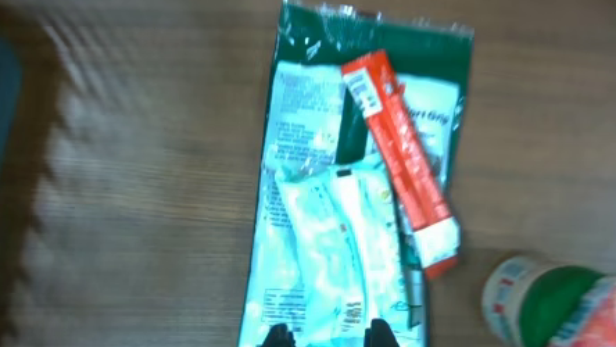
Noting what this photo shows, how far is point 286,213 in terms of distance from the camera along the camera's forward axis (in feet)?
0.999

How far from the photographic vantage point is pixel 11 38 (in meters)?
0.337

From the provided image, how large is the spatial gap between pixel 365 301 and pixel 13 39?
307 millimetres

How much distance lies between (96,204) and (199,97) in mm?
104

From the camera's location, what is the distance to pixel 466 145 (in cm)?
32.5

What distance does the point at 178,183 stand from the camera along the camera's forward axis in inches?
12.88

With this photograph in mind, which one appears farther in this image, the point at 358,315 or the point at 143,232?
the point at 143,232

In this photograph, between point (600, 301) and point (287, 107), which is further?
point (287, 107)

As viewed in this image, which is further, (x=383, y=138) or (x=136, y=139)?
(x=136, y=139)

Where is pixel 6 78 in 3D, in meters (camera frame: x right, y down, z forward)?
(-0.198, -0.062, 0.312)

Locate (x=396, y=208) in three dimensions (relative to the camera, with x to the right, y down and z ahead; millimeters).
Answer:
(60, 24, 301)

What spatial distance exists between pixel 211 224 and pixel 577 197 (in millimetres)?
270

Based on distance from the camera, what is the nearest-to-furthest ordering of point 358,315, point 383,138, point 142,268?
1. point 358,315
2. point 383,138
3. point 142,268

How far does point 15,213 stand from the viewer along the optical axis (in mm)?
328

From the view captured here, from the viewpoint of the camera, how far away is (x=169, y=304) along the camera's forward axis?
0.322 metres

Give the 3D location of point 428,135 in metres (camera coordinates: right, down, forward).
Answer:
(0.083, -0.026, 0.308)

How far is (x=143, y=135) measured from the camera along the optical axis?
0.330 m

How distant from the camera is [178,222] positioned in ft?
1.067

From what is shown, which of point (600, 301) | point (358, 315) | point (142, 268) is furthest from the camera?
point (142, 268)

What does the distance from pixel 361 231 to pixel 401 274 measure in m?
0.037

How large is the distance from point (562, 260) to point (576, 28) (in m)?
0.176

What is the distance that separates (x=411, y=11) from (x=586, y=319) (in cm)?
23.6

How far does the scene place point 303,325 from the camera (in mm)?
298
